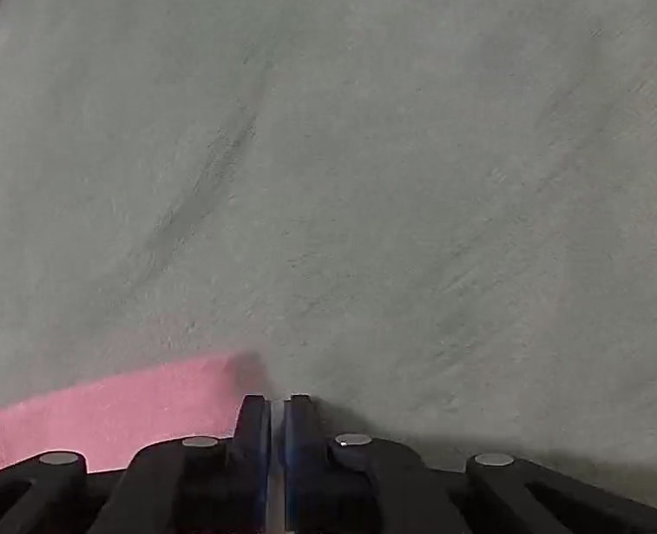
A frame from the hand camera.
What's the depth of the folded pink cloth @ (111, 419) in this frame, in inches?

Approximately 7 inches

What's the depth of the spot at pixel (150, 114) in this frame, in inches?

Approximately 10 inches

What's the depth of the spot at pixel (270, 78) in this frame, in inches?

Approximately 8 inches

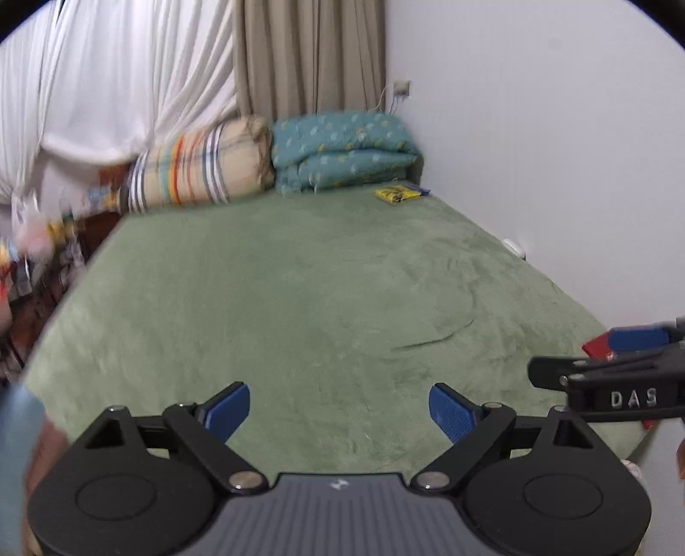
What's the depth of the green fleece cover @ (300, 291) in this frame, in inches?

Approximately 28 inches

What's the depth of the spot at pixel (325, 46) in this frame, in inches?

Approximately 52 inches

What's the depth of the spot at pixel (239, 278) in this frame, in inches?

Approximately 30 inches

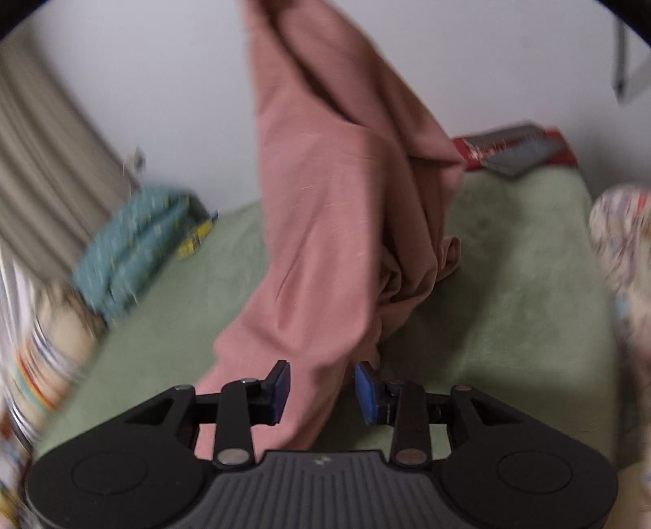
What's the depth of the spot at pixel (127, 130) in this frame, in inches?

Approximately 44 inches

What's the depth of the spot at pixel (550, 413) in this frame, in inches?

Approximately 6 inches

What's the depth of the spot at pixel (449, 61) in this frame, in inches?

Approximately 18 inches

